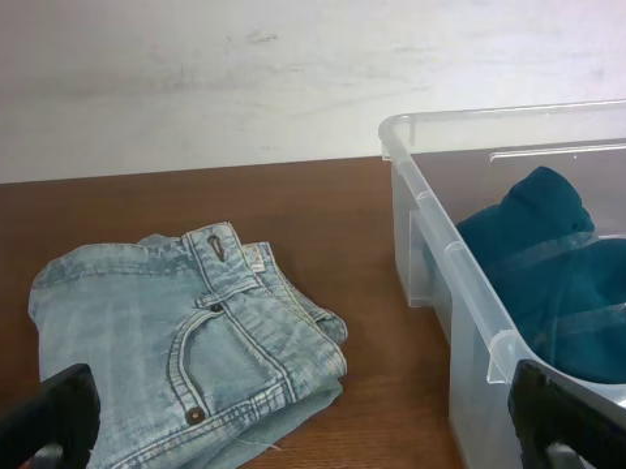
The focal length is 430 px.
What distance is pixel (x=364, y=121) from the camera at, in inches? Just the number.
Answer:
23.5
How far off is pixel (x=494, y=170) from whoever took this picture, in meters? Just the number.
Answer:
0.368
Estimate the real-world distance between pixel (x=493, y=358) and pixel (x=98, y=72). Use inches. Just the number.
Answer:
23.0
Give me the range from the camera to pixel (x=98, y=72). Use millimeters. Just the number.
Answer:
545
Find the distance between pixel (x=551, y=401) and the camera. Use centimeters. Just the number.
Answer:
8.0
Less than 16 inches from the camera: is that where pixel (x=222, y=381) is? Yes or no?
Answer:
yes
